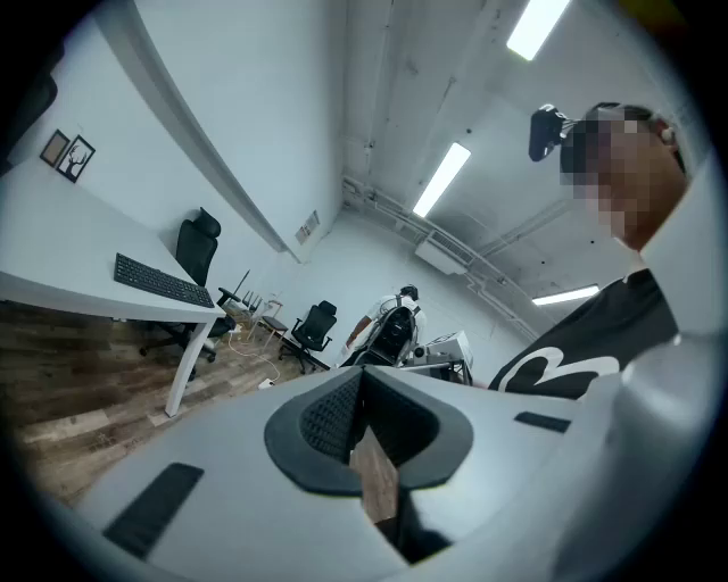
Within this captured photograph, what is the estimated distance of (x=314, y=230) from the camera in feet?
9.20

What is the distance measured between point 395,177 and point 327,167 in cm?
99.0

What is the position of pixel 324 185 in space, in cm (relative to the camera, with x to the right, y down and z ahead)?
(-55.1, -151.4, 230.4)

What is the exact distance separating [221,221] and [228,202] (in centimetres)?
18.2

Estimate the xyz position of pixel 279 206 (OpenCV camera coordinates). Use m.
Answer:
(-0.939, -0.927, 1.739)

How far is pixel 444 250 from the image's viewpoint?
2.75 m

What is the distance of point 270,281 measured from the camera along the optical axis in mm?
2661

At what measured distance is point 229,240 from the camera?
4.911 ft

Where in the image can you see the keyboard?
[163, 282]

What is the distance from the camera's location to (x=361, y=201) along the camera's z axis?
3.02 metres

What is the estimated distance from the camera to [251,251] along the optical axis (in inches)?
75.43

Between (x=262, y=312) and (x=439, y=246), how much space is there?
117.93 inches

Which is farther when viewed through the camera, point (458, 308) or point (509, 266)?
point (458, 308)

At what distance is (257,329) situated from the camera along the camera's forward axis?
2527 millimetres

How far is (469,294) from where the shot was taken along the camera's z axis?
3.29 meters

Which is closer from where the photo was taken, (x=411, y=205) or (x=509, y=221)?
(x=509, y=221)

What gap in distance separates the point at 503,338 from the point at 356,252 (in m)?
3.79
